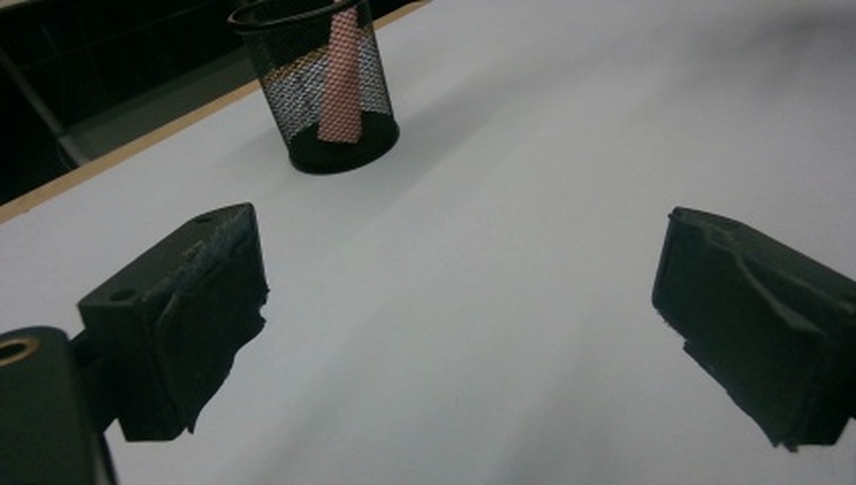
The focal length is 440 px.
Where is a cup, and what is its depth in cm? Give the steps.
Pixel: (317, 85)
Edges: (263, 92), (382, 68)
Apparent span = √((382 - 263)² + (92 - 68)²) = 121 px
Physical span ≈ 7.7 cm
Distance from the camera = focal length × physical span / apparent span = 440 × 7.7 / 121 = 28.0 cm
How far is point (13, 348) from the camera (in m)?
0.062
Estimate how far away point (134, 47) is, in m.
1.490
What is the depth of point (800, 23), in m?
0.365
